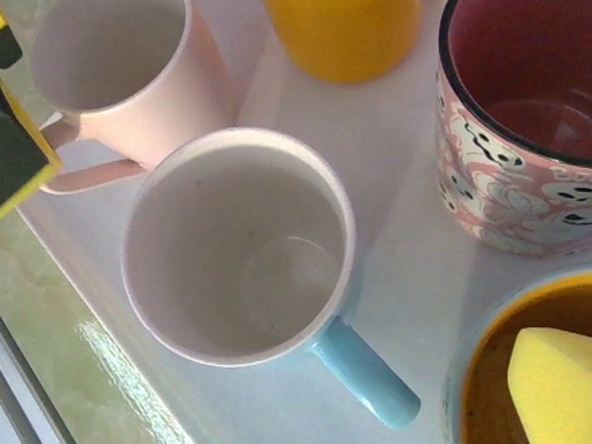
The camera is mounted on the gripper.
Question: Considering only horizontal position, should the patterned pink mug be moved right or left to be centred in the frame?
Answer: left

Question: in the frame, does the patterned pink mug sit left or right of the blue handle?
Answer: right

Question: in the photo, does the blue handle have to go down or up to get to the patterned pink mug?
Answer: up

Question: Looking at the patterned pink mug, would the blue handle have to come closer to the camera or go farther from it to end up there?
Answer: farther

